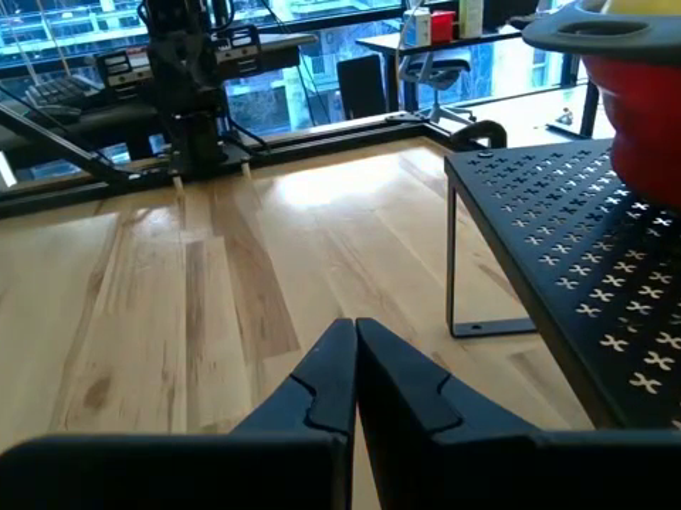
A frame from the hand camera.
delta depth the surface at (274, 213) vs the surface at (600, 272)?
A) 0.86 m
B) 0.41 m

B) 0.41 m

Is the surface at (209, 44) nearer to the point the photo was taken from than the surface at (453, 101)?
A) Yes
B) No

A) Yes

Can you see whether the surface at (148, 54) or the surface at (544, 425) is farther from the camera?
A) the surface at (544, 425)
B) the surface at (148, 54)

B) the surface at (148, 54)

